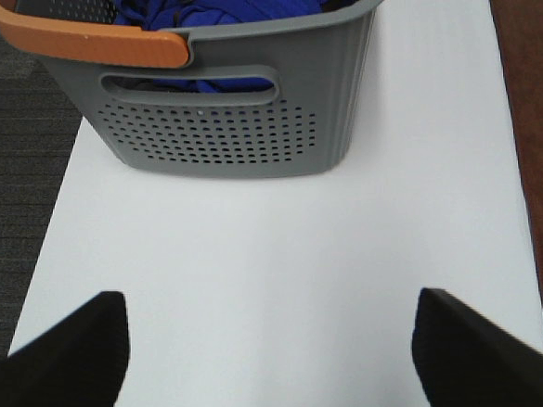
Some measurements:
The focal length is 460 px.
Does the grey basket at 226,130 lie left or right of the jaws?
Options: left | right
left
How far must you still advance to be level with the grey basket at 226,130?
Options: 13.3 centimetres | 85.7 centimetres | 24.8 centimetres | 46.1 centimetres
24.8 centimetres
